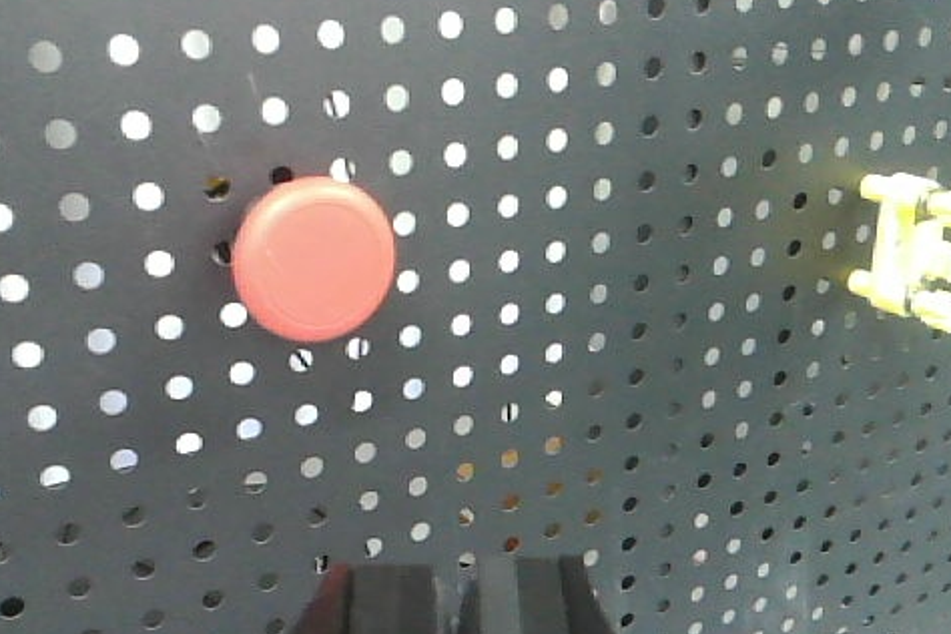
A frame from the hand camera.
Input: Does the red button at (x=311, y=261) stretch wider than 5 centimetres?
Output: nope
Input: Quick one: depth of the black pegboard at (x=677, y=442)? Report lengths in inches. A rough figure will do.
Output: 13 inches
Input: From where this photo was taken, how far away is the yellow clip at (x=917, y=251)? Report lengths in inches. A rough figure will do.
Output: 12 inches
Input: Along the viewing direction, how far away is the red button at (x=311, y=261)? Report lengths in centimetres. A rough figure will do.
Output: 23 centimetres
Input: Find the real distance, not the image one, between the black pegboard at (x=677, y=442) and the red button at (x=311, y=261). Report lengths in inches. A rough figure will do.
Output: 6 inches
